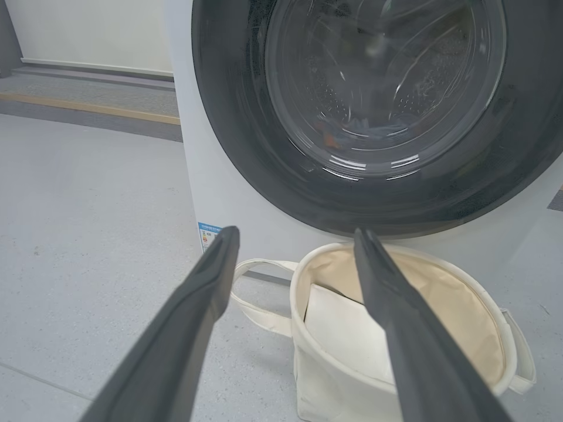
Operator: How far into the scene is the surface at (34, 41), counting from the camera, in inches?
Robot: Approx. 63.5 in.
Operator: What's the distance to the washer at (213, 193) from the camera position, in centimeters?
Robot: Approx. 57.5 cm.
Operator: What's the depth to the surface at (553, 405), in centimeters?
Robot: Approx. 46.5 cm.
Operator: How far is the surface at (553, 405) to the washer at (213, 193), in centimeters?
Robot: Approx. 74.7 cm.
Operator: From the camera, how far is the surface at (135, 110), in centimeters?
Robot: Approx. 134.2 cm.
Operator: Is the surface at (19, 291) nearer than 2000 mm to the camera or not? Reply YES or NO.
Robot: YES.
